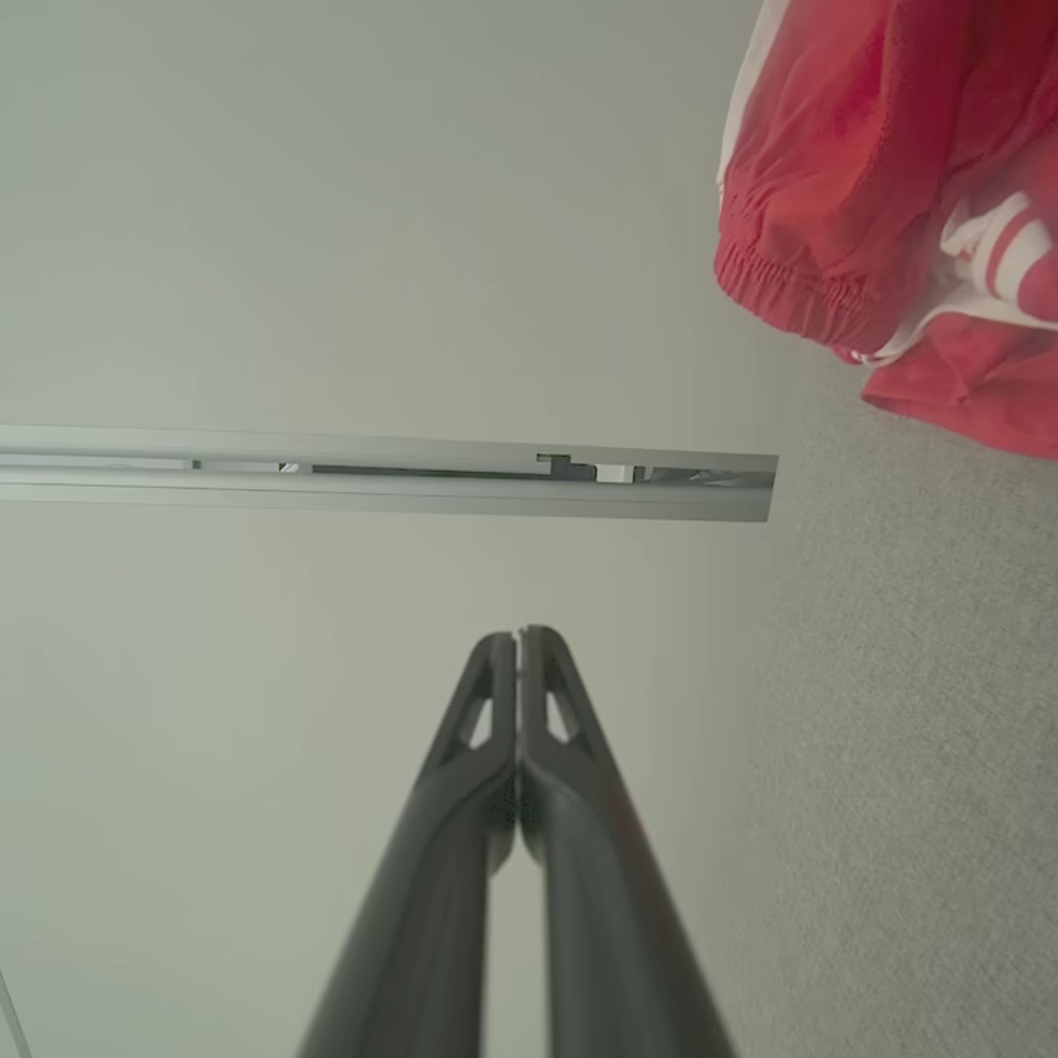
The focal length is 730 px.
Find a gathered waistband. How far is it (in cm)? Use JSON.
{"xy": [794, 279], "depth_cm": 21.5}
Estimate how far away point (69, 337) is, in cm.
68.0
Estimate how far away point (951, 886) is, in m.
0.217
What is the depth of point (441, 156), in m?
0.629
